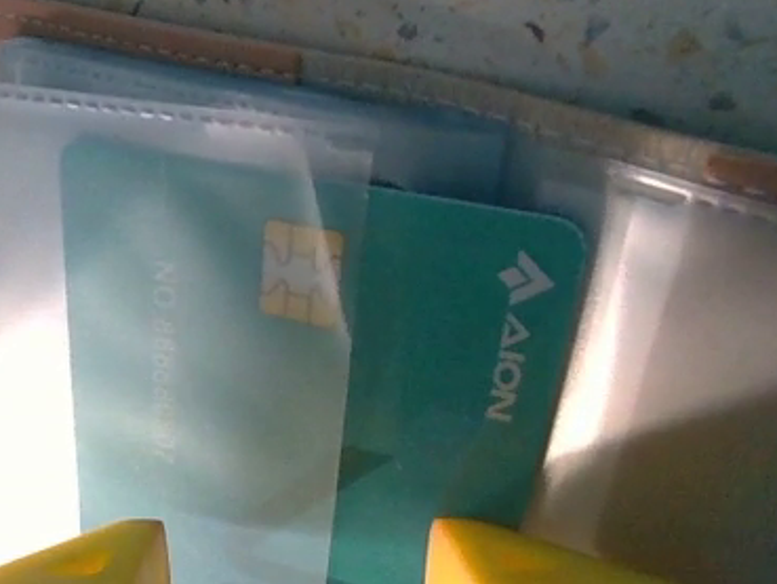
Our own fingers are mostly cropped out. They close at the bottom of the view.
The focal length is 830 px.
How far does the hand have to reach forward to get level with the teal credit card located at (308,361)?
Answer: 1.4 cm.
I need to point straight at the teal credit card located at (308,361). How much left/right, how much up/down?
Answer: 0.1 cm to the right; 1.8 cm up.
